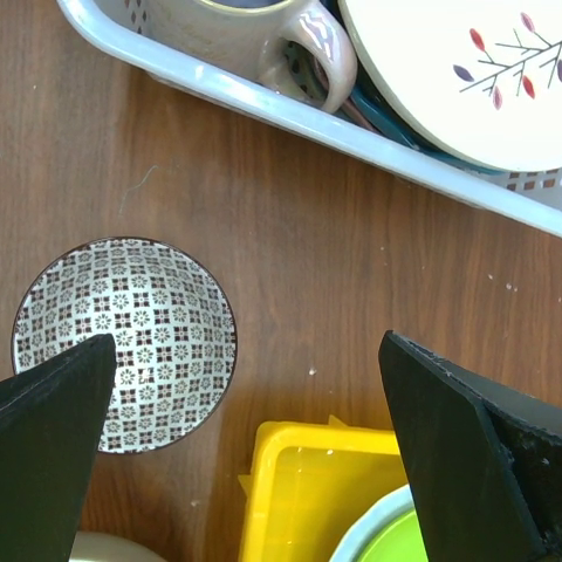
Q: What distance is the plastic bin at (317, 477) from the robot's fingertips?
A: About 8.7 inches
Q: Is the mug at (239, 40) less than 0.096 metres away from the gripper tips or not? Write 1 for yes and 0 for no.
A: 0
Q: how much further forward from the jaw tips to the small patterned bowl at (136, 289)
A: About 4.0 inches
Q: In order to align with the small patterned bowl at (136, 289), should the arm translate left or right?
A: Left
